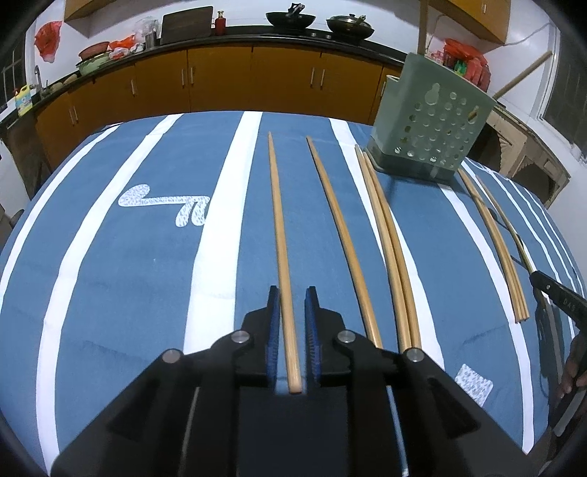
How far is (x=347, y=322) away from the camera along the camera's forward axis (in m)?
0.126

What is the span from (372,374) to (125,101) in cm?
176.9

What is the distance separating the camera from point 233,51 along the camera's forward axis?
89.3 centimetres

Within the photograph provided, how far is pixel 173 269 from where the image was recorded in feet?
0.439

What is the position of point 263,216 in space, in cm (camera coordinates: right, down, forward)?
(-2.3, -1.8, 17.3)

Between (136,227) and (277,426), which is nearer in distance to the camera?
(277,426)

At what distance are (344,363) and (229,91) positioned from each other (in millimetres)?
1433

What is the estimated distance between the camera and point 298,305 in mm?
131

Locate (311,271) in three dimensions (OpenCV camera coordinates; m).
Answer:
(0.012, 0.021, 0.147)

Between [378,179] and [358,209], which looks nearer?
[358,209]

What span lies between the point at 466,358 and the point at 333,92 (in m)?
1.410

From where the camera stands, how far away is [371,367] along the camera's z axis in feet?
0.207

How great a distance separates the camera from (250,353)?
73mm

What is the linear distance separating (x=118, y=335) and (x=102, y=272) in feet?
0.176

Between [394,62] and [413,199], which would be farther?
[394,62]

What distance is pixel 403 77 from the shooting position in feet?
0.519

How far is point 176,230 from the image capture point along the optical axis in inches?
6.04

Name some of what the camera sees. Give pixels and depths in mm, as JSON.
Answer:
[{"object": "green perforated utensil holder", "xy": [429, 121], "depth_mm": 185}]
